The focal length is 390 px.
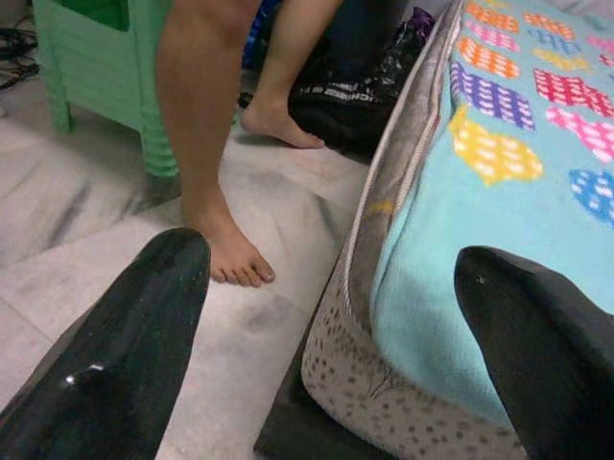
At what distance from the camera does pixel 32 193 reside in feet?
2.555

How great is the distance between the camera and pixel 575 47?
87.8cm

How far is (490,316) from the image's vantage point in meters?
0.086

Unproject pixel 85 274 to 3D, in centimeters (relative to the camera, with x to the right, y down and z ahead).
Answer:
(-39.2, 8.1, 68.0)

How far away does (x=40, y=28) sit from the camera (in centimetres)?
77.8

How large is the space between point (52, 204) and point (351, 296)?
727mm

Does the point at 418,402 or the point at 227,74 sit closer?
the point at 418,402

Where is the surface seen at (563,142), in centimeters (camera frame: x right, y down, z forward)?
(30.4, -10.3, 46.0)

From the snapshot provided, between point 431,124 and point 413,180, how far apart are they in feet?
0.406

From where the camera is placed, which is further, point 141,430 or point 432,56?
point 432,56

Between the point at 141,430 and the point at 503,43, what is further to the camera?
the point at 503,43

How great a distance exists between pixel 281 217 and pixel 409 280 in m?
0.645

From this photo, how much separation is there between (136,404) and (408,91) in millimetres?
615

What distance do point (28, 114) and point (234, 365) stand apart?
0.810 m

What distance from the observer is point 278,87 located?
3.014 ft

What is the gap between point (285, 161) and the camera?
3.315ft

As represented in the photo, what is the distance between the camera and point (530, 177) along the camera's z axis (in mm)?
370

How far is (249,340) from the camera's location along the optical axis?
2.119 ft

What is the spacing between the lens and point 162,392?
73 mm

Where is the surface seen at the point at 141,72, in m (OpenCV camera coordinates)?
(-0.313, -0.292, 0.723)

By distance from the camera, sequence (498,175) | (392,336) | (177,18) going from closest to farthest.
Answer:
(392,336) → (498,175) → (177,18)

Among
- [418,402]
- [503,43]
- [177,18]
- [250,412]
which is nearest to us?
[418,402]

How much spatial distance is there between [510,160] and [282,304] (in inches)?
18.17
